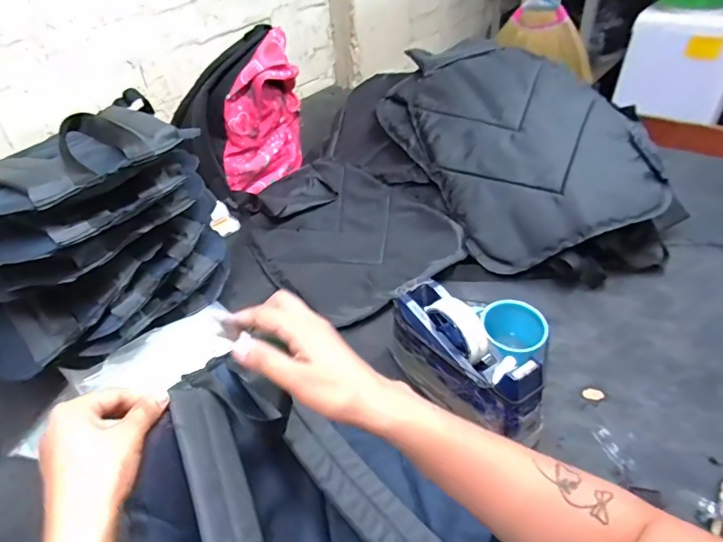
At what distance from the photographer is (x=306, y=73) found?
58.69 inches

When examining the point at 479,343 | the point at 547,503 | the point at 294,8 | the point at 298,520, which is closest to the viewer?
the point at 547,503

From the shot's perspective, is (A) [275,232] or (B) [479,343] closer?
(B) [479,343]

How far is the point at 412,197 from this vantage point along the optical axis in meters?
0.87

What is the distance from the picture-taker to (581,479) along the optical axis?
0.34 m

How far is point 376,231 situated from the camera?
32.62 inches

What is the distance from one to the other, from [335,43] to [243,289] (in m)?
1.07

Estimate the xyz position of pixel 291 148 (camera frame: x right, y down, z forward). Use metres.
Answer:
(-0.158, -0.274, 1.025)

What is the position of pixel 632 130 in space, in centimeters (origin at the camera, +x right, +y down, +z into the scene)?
(43.4, -22.7, 79.1)

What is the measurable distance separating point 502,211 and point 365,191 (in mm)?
277

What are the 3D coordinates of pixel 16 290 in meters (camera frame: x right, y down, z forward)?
(-0.371, 0.021, 0.468)

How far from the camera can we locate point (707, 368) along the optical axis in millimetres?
610

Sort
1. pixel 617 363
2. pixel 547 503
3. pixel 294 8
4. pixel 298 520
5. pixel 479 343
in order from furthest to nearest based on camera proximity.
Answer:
pixel 294 8 → pixel 617 363 → pixel 479 343 → pixel 298 520 → pixel 547 503

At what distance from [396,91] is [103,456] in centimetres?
86.1

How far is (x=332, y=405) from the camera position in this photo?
317mm

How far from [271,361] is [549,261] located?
54.9 cm

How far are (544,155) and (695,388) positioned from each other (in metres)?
0.38

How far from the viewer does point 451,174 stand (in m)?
0.82

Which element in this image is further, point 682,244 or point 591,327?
point 682,244

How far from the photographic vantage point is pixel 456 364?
1.749 feet

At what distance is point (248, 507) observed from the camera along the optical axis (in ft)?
1.18

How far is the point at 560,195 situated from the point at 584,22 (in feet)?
5.56

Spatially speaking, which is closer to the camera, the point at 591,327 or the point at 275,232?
the point at 591,327
